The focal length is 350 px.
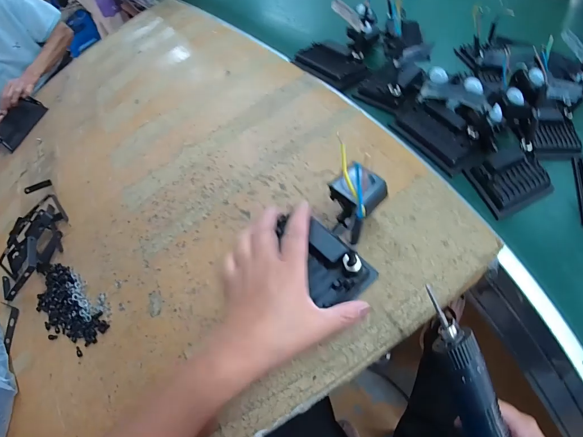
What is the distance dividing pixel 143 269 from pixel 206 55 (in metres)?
0.391

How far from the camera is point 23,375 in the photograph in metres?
0.311

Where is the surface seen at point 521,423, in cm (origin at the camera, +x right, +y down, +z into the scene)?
(19.5, 15.8, 19.9)

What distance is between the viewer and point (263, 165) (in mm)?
386

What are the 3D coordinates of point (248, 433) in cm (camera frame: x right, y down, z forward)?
(-3.6, 18.0, 24.9)

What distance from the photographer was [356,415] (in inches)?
34.84

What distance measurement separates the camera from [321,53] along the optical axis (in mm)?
483

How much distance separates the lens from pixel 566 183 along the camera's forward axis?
346 mm

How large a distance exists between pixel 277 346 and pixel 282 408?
0.071 m

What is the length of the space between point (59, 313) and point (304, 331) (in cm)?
31.1

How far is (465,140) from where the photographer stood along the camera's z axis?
370 millimetres

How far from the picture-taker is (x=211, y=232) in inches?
13.99

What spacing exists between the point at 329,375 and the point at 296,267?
0.096 meters

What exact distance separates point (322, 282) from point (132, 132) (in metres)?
0.381

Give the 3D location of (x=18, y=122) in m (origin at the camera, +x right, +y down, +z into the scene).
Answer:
(-0.602, -0.247, 0.576)

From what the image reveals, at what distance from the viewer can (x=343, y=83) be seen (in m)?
0.456

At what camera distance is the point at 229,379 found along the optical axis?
21.8cm
